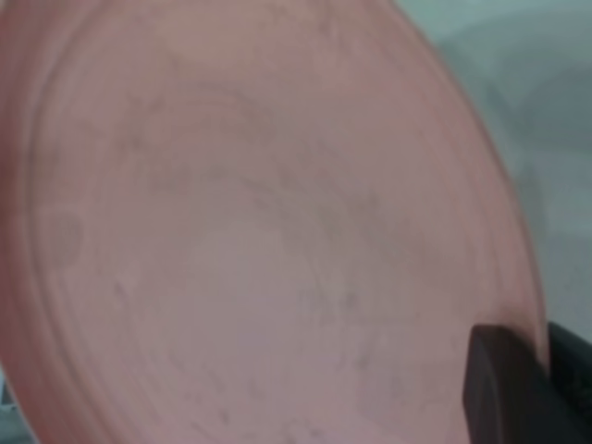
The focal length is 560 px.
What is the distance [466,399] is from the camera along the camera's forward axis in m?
0.123

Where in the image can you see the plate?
(259, 231)

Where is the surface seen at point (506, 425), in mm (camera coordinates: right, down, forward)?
(33, 30, 87)

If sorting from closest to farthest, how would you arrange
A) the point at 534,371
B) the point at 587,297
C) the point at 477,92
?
the point at 534,371 < the point at 587,297 < the point at 477,92

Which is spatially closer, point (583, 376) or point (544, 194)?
point (583, 376)

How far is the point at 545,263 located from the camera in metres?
0.197

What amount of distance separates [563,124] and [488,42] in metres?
0.048

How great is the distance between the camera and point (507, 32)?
8.42 inches

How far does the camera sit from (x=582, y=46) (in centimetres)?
19.0

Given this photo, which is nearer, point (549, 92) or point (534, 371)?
point (534, 371)

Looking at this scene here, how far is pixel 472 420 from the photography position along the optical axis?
0.118 m

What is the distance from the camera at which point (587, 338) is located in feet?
0.605

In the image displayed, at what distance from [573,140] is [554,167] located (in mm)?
11

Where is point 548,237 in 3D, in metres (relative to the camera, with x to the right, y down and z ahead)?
(0.089, 0.004, 0.197)

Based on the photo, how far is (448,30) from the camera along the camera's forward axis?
0.236 metres

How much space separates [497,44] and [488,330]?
139 mm

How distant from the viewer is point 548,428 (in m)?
0.086

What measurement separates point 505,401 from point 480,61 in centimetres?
16.5
